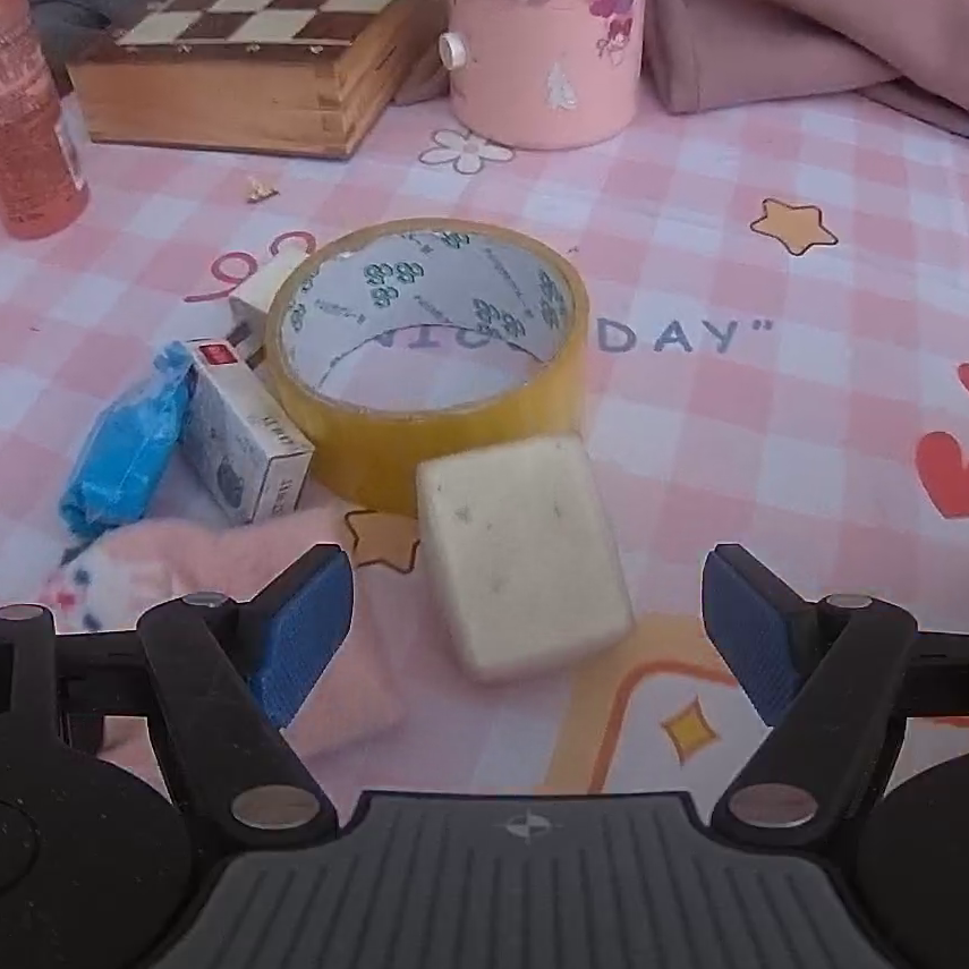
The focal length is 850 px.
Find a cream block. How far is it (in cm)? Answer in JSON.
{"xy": [523, 552], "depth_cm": 19.1}
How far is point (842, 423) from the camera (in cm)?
25.9
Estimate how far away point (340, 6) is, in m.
0.355
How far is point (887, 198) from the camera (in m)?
0.342
